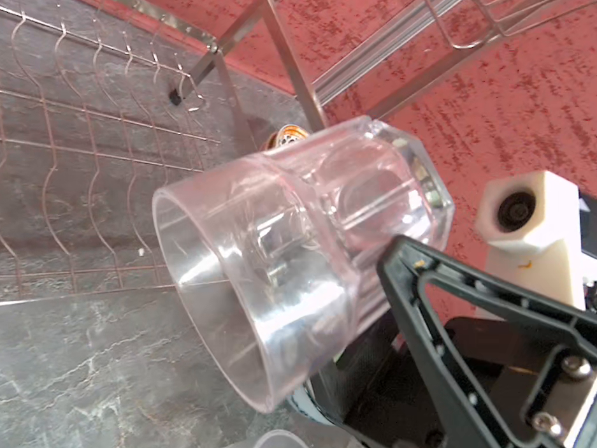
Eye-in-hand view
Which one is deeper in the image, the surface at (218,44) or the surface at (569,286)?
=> The surface at (218,44).
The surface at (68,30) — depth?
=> 39 cm.
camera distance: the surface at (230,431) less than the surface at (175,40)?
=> Yep.
